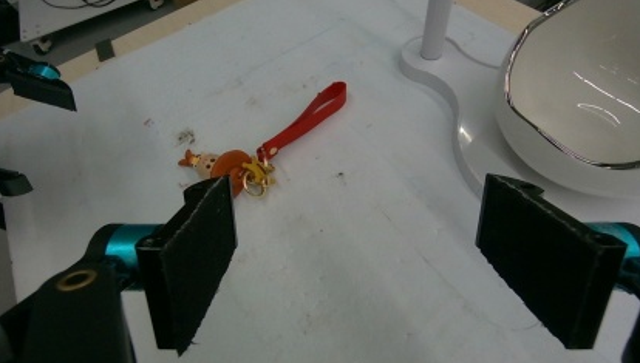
The 3D distance between the keychain seen at (226, 164) and the bowl seen at (589, 96) comes to 28 cm.
The 3D distance between the spot at (237, 315) and the spot at (229, 303) comes to 1 cm.
The 3D distance between the spot at (507, 19) and the spot at (235, 57) comes to 31 cm.
The 3D distance between the spot at (343, 325) and the spot at (348, 204) comes to 9 cm.
Measured from the camera, the farther of the bowl seen at (589, 96) and the spot at (526, 39) is the bowl seen at (589, 96).
